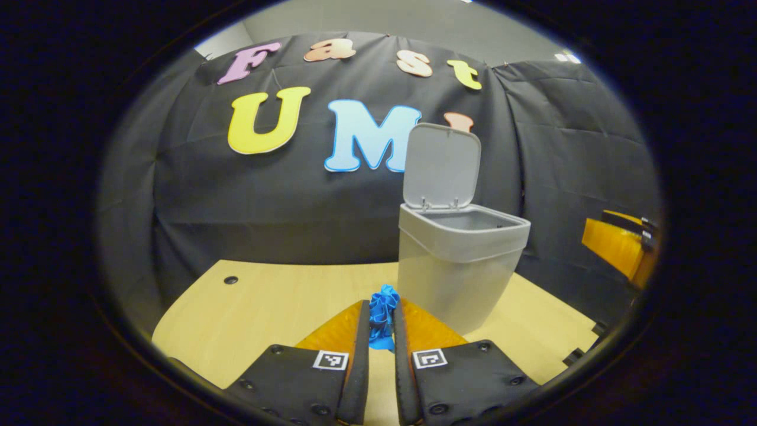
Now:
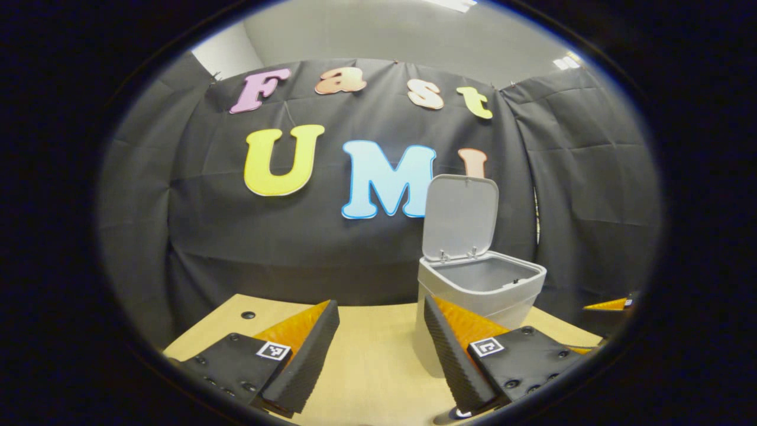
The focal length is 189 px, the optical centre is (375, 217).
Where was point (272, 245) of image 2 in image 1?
[255, 203]
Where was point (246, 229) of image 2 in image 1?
[229, 189]
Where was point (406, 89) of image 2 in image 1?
[395, 58]
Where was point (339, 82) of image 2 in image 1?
[329, 51]
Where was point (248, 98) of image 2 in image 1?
[237, 69]
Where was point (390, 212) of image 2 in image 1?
[373, 165]
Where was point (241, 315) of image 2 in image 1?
[224, 280]
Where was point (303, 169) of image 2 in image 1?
[287, 126]
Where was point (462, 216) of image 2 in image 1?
[444, 165]
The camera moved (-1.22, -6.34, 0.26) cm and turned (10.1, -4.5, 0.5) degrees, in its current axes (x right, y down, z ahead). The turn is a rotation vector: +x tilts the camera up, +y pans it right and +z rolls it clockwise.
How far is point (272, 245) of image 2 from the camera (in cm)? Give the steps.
Match in image 1: (255, 203)
Lens distortion: too large to triangulate
Estimated depth ≈ 63.0 cm
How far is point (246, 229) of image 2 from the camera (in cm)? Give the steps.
Match in image 1: (229, 189)
Lens distortion: too large to triangulate
Estimated depth ≈ 61.4 cm
